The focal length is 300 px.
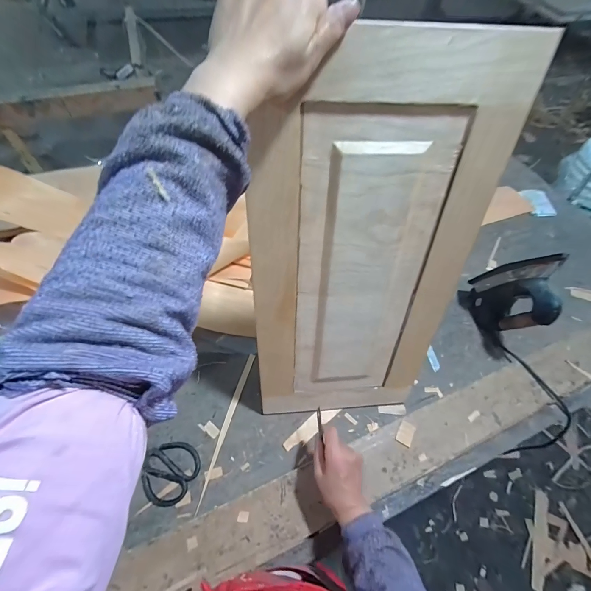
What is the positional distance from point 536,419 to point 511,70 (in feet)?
2.29

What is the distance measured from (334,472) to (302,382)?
0.16 metres

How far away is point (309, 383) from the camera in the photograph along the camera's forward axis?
57.7 cm

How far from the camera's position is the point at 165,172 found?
184 millimetres

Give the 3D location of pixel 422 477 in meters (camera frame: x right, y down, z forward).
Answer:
(0.246, 0.352, 0.573)

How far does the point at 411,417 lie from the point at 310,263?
44.3cm

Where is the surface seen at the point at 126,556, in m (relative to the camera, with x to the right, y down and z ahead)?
(-0.284, 0.438, 0.496)

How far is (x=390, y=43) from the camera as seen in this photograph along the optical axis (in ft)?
0.90

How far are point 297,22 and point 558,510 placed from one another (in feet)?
6.81

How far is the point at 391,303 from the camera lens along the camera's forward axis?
0.47 m

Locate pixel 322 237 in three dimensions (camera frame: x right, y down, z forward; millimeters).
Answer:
(35, -76, 384)

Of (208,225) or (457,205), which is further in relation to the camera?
(457,205)

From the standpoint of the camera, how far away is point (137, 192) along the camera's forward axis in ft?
0.58

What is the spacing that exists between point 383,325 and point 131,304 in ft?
1.35

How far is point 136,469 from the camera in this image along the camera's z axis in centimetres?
17.2

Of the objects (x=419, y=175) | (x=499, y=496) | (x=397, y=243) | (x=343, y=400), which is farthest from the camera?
(x=499, y=496)

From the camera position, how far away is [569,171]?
4.670ft

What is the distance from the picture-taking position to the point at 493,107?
0.32 m

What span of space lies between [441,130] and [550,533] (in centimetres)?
187.3

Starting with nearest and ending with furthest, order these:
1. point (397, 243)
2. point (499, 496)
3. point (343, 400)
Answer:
1. point (397, 243)
2. point (343, 400)
3. point (499, 496)

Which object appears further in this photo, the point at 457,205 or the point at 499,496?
the point at 499,496

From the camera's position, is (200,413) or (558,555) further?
(558,555)

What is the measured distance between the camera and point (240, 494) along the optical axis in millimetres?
556
